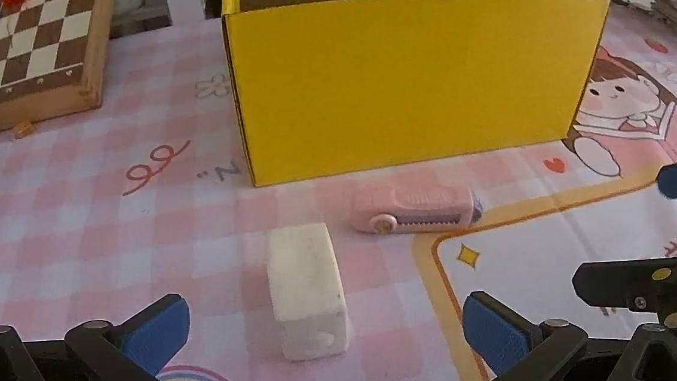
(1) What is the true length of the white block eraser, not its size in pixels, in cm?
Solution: 6.3 centimeters
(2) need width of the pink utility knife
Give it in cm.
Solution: 2.6 centimeters
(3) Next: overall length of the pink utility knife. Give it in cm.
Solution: 7.1 centimeters
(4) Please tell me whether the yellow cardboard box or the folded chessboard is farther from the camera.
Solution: the folded chessboard
